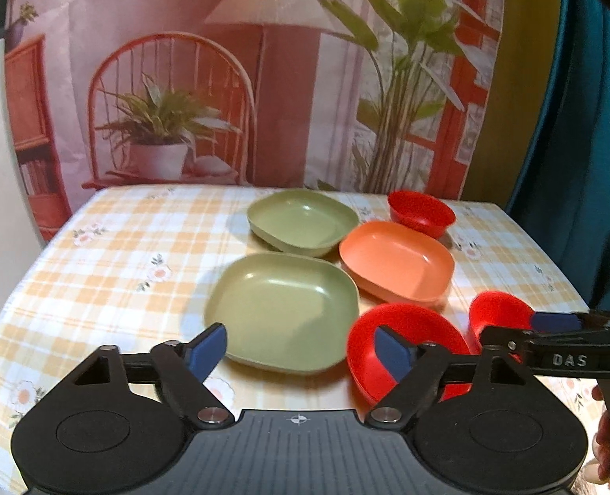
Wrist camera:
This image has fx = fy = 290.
Any idea how far the red bowl @ <423, 324> is from the green plate @ <281, 311>?
Options: 10.1 centimeters | 4.7 centimeters | 6.9 centimeters | 14.8 centimeters
14.8 centimeters
From the camera, how far is the red bowl @ <423, 324>?
Options: 55.2 centimeters | 115.1 centimeters | 26.4 centimeters | 240.0 centimeters
26.4 centimeters
How far is the green plate @ <281, 311> from where the picture was taken?
Options: 12.2 centimeters | 30.9 centimeters | 49.3 centimeters | 19.4 centimeters
30.9 centimeters
So how far away from us is pixel <246, 18> in this picture?
Options: 72.9 centimeters | 24.9 centimeters | 42.7 centimeters
42.7 centimeters
camera-to-pixel <319, 176> minus camera-to-pixel <349, 203>?
Options: 5.4 centimeters | 2.6 centimeters | 11.0 centimeters | 22.6 centimeters
11.0 centimeters
Please tell me the depth of pixel <218, 138> as seen from the camera.
Options: 244.3 centimeters | 119.4 centimeters | 28.5 centimeters | 58.4 centimeters
58.4 centimeters
